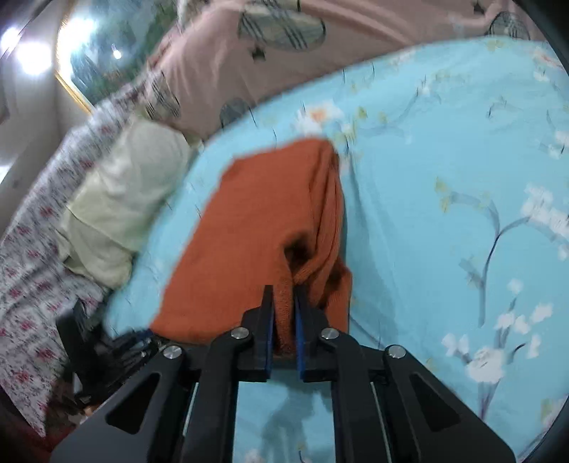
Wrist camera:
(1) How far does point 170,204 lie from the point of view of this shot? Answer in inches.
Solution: 23.6 in
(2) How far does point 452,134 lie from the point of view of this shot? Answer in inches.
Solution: 6.5 in
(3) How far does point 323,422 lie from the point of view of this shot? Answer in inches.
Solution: 4.0 in
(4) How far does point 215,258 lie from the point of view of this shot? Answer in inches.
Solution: 9.1 in
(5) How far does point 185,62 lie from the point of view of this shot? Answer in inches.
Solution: 17.3 in
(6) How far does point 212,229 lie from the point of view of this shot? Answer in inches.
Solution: 10.9 in
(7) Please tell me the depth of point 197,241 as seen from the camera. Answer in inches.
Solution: 11.0 in
